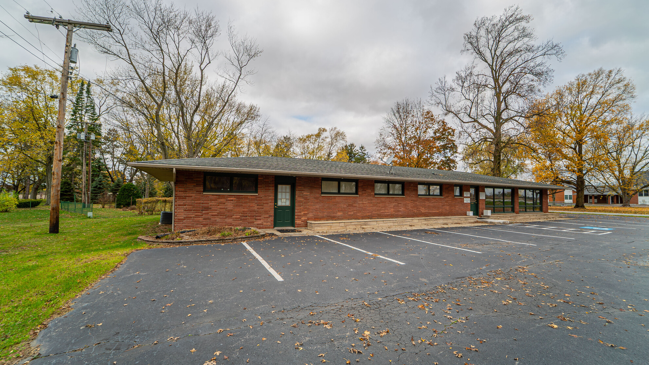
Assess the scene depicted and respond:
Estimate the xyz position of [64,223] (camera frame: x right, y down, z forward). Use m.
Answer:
(-13.68, 2.17, 12.74)

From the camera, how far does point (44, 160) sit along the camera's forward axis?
23.5 meters

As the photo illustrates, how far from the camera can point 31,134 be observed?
67.3 ft

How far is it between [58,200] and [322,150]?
26870 mm

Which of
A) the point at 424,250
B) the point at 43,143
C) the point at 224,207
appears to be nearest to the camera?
the point at 424,250

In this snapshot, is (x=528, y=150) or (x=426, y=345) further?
(x=528, y=150)

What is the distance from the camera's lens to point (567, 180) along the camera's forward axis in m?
27.5

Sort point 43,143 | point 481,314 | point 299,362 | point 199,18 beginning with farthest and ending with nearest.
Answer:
point 43,143, point 199,18, point 481,314, point 299,362

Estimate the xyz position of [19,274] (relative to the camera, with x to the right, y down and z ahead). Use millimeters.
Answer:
(-6143, 1858, 4880)

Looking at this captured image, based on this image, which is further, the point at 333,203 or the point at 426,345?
the point at 333,203

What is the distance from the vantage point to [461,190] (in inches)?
647

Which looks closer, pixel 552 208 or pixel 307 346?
pixel 307 346

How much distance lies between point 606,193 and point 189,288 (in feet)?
199

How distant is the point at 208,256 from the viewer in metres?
6.60

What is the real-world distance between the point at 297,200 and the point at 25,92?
1083 inches

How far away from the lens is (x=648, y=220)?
61.5 ft

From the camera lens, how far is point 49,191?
2702 cm

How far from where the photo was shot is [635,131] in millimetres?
24492

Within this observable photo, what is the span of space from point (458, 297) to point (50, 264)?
28.8ft

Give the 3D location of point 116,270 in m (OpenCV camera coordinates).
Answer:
(-4.66, 1.97, 5.43)

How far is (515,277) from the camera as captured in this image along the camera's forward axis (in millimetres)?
5249

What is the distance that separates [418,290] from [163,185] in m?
39.7

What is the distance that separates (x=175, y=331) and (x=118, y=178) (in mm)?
36453
